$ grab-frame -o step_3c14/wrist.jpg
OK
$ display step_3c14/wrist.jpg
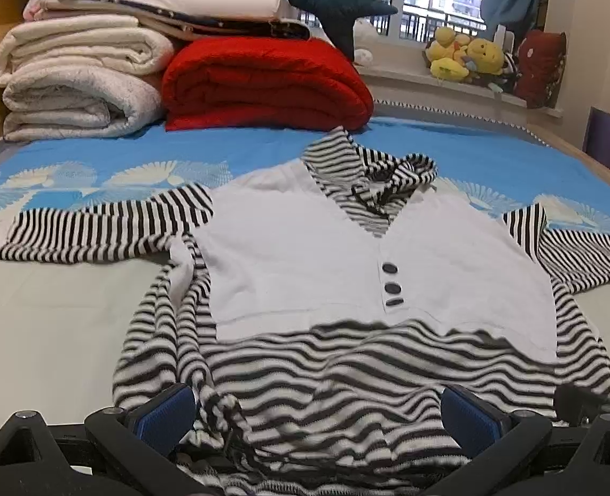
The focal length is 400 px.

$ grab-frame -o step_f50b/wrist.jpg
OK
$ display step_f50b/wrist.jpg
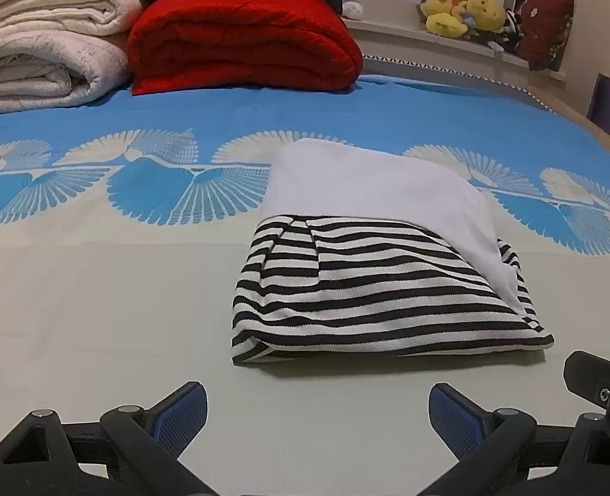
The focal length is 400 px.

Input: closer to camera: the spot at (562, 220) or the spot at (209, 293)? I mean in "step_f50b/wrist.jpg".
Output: The spot at (209, 293).
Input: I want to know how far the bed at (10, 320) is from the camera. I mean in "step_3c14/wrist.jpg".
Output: Roughly 36.2 cm.
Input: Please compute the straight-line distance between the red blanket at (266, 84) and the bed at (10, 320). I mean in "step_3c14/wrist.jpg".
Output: Around 84.0 cm.
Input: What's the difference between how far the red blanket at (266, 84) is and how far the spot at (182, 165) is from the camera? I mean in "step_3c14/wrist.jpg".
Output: The red blanket at (266, 84) is farther by 20.0 cm.
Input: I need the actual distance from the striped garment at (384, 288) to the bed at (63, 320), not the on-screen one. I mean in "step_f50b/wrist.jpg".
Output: About 32.6 cm, straight-line.
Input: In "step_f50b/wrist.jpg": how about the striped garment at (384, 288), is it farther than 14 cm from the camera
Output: Yes
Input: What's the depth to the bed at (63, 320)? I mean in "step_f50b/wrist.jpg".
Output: Approximately 35.7 cm.
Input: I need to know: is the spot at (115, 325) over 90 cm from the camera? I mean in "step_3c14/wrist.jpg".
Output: No
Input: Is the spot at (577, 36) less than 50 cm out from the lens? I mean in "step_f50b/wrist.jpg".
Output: No
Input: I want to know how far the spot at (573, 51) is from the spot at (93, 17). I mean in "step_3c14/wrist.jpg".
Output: Estimated: 182.6 cm.
